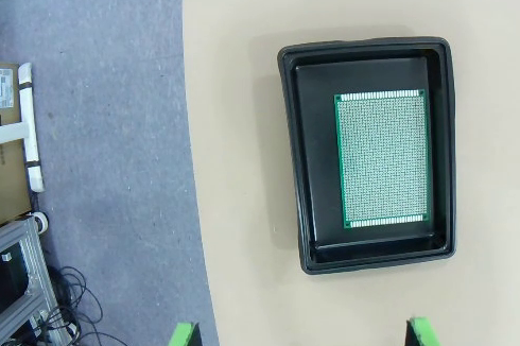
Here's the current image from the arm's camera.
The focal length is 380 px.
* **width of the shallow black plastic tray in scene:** 133 millimeters
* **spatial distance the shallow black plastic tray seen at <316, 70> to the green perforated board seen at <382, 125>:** 74 millimeters
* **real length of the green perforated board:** 119 millimeters
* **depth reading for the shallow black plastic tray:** 306 millimeters
